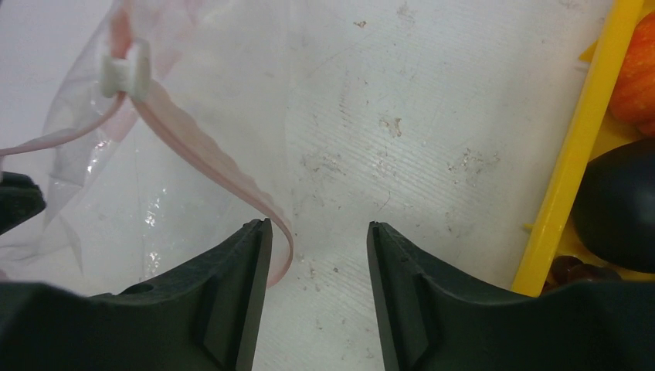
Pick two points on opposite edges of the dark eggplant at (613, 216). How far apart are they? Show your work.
Real span ~ 6.6 cm
Opposite edges: (613, 149), (613, 263)
Span in the image = 263 - 149 = 114 px
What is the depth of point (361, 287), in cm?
27.2
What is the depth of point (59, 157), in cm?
37.3
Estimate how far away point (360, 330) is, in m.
0.27
